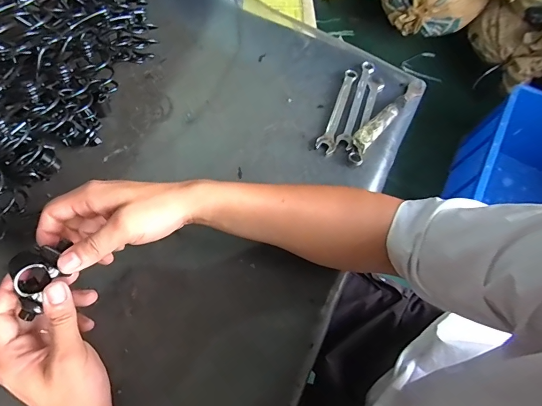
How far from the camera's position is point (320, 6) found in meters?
1.623

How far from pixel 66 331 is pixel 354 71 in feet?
1.684

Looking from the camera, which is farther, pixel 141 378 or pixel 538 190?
pixel 538 190

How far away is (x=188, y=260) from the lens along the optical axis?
412mm

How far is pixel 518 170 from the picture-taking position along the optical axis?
1.366m

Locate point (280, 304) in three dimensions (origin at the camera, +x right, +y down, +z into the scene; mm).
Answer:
(8, 113, 415)

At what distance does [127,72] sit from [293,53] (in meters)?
0.265

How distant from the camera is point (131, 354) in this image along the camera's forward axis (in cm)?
37.1

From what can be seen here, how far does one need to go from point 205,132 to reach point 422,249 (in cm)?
30.5

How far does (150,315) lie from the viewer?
388mm

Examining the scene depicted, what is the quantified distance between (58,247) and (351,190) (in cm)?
29.8

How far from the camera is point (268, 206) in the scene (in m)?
0.358

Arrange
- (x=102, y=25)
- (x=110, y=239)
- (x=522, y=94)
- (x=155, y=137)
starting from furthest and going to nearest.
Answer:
(x=522, y=94) > (x=155, y=137) > (x=102, y=25) > (x=110, y=239)

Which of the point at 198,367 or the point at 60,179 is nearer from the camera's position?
the point at 198,367

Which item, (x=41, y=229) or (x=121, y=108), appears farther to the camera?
(x=121, y=108)

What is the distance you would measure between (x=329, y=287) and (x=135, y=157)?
0.990 ft

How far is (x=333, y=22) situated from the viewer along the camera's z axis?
1.656 m

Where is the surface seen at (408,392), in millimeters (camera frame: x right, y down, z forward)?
(166, 235, 489)

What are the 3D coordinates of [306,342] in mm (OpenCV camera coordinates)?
(35, 152, 411)

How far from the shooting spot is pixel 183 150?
478mm

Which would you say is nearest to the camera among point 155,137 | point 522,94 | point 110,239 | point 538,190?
point 110,239

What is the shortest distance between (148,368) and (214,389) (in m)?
0.071

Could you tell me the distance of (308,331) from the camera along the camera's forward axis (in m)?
0.416
